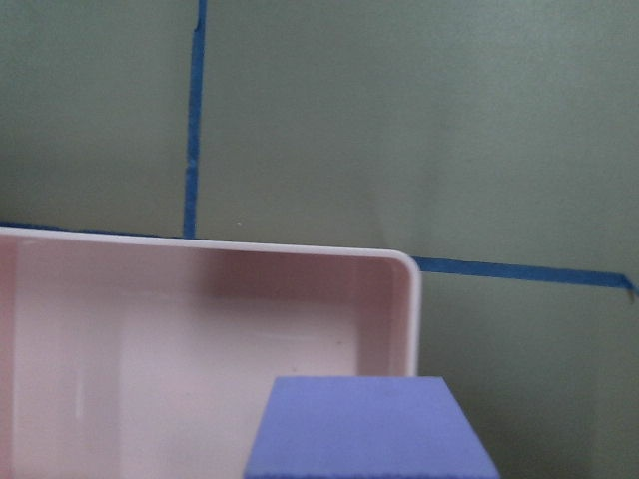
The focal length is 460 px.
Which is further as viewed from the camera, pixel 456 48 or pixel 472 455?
pixel 456 48

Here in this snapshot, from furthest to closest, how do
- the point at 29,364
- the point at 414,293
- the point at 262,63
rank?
the point at 29,364 > the point at 262,63 > the point at 414,293

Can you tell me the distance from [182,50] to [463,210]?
0.798ft

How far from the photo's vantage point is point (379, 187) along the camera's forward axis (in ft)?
1.091

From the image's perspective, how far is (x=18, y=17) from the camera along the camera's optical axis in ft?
1.233

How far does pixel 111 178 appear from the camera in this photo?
0.364 meters

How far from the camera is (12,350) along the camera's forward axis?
37.5 centimetres

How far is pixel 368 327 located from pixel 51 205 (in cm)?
27.1

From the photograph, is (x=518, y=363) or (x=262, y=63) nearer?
(x=518, y=363)

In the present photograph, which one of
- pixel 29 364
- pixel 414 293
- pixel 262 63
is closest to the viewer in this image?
pixel 414 293

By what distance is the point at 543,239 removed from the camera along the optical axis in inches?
12.45

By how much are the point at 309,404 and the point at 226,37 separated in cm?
29.4

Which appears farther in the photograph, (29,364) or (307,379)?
(29,364)

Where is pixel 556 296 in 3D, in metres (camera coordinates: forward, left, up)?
(0.316, -0.161, -0.040)

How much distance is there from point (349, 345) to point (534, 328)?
0.128 meters

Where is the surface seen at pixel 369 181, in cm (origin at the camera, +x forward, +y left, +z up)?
(33.4, -3.6, 4.1)

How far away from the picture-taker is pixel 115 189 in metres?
0.364

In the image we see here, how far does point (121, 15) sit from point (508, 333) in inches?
14.86

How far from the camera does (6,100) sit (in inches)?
14.88

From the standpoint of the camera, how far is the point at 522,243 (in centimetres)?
31.8

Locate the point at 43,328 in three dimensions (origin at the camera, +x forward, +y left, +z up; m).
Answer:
(0.371, 0.224, -0.073)

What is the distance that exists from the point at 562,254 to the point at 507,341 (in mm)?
70

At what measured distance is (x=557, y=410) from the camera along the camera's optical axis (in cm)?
31.6
